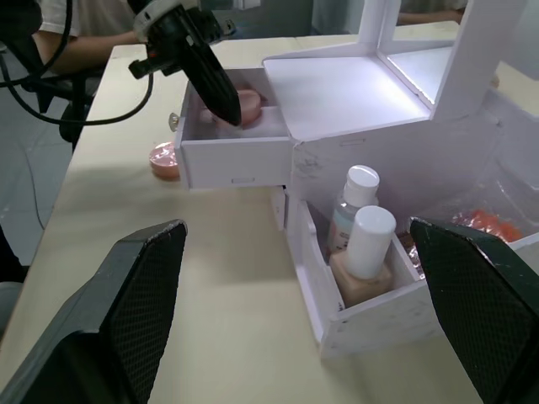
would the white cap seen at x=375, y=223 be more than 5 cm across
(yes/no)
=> No
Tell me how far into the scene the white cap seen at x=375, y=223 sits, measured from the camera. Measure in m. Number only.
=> 0.194
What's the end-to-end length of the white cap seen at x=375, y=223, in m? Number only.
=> 0.047
